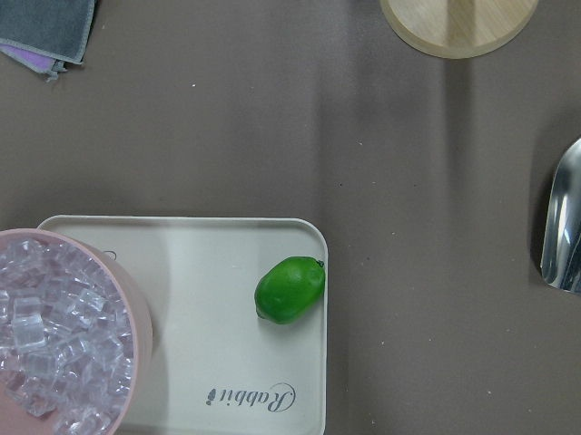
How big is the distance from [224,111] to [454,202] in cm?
24.2

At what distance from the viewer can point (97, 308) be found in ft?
1.19

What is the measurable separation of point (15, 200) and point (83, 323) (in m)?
0.18

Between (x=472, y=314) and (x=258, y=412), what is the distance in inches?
8.73

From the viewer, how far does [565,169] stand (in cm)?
35.5

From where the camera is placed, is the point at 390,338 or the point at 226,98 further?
the point at 226,98

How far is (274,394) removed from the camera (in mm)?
402

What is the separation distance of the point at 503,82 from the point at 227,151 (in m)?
0.27

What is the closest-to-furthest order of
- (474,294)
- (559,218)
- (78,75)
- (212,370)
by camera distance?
(559,218) < (474,294) < (212,370) < (78,75)

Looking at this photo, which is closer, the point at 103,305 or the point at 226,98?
the point at 103,305

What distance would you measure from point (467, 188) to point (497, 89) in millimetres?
98

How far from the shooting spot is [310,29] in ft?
1.38

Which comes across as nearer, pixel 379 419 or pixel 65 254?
pixel 65 254

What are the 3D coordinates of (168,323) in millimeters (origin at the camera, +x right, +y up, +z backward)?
(-123, -107, -421)

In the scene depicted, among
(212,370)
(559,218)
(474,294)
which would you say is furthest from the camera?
(212,370)

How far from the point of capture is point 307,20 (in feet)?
1.38

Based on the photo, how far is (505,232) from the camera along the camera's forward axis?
1.265 feet

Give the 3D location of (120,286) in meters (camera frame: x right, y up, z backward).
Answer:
(-0.133, -0.055, -0.327)

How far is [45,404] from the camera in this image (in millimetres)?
382

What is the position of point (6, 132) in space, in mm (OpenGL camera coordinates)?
(-312, 92, -458)

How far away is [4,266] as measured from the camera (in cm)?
37.0

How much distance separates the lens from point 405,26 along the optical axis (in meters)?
0.40
